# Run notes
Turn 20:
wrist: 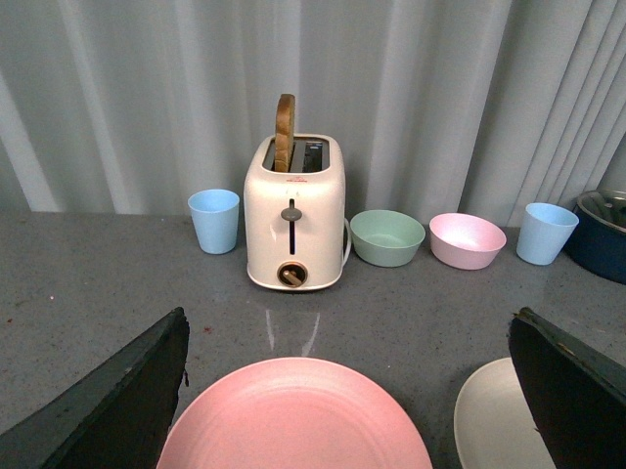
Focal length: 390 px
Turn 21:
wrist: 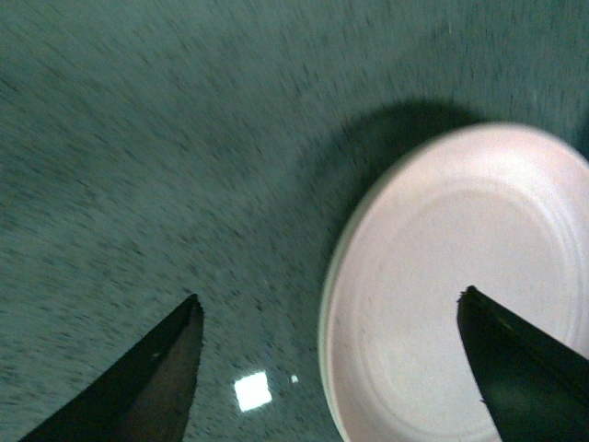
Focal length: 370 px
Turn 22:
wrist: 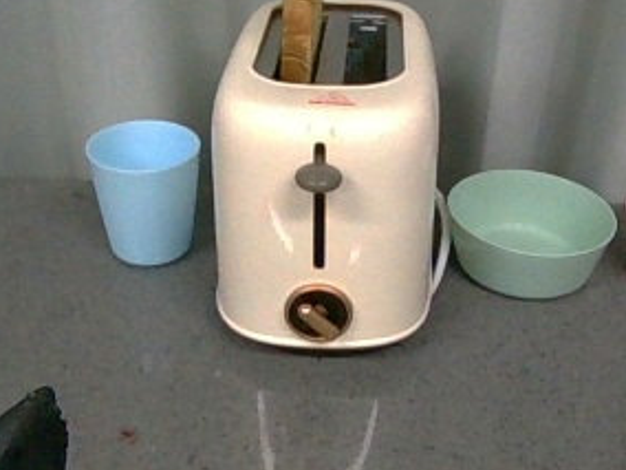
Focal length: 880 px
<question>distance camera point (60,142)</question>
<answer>It's roughly 75.5 cm from the lens.</answer>
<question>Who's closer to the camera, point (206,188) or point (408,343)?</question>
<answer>Point (408,343), I think.</answer>
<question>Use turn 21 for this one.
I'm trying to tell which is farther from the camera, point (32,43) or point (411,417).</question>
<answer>Point (411,417) is deeper.</answer>
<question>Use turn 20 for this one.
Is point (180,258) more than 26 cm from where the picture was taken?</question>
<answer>yes</answer>
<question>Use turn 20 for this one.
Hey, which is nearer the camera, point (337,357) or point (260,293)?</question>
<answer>Point (337,357) is the nearer one.</answer>
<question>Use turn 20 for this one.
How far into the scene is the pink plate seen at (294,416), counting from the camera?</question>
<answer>Somewhere near 38.8 cm.</answer>
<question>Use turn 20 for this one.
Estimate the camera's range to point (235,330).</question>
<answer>It's 48.5 cm away.</answer>
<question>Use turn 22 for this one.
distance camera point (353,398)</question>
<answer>52.1 cm or so.</answer>
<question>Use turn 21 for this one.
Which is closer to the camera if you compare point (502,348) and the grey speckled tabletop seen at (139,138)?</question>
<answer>The closer one is point (502,348).</answer>
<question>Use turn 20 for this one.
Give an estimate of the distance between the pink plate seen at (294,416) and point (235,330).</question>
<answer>Roughly 14.0 cm.</answer>
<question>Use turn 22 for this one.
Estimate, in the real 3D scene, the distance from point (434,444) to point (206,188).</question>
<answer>It's about 29.7 cm.</answer>
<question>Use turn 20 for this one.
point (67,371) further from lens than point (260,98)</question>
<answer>no</answer>
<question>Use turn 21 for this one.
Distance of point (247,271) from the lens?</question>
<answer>The camera is 20.3 cm from point (247,271).</answer>
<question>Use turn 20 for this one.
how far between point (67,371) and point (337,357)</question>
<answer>I'd say 29.9 cm.</answer>
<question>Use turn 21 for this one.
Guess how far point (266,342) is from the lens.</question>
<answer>20.5 cm or so.</answer>
